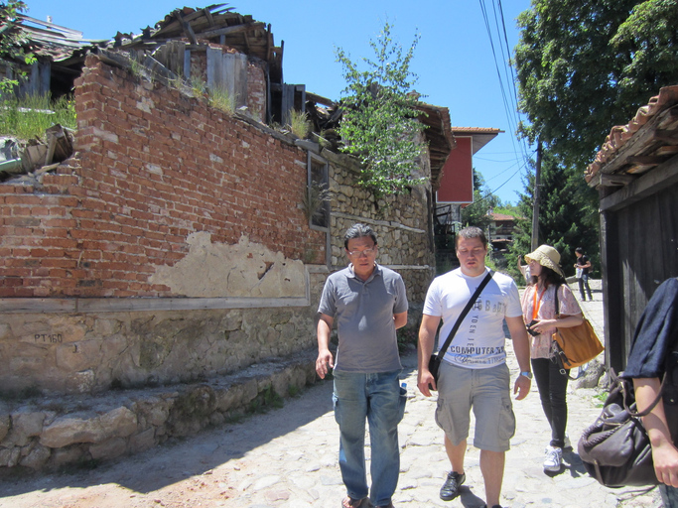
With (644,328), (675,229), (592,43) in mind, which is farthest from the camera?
(592,43)

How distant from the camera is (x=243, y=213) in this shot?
19.4 feet

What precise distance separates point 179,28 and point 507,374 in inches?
355

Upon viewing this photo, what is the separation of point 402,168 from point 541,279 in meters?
5.16

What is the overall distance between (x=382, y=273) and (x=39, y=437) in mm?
2811

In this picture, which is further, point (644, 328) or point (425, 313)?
point (425, 313)

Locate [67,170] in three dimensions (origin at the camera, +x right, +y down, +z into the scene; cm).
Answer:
(-220, -68, 402)

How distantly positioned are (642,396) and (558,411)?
1.96 m

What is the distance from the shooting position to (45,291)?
12.8ft

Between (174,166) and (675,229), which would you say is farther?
(174,166)

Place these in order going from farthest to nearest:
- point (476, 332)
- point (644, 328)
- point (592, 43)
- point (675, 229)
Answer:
point (592, 43) > point (675, 229) > point (476, 332) > point (644, 328)

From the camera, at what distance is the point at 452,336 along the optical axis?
2980 millimetres

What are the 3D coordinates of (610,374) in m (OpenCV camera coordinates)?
(2.77, 1.23, 4.94)

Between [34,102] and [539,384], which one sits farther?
[34,102]

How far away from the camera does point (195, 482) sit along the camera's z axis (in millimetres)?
3592

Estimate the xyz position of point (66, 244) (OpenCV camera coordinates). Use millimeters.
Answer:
(-2178, -75, 3956)

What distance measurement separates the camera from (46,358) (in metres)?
3.98

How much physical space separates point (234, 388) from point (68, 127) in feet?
9.61

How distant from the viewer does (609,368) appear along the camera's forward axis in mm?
5088

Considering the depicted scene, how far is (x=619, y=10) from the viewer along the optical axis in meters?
8.61

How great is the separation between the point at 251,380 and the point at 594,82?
7.91m

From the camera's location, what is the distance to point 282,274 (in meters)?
6.58

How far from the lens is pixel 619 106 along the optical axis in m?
8.48
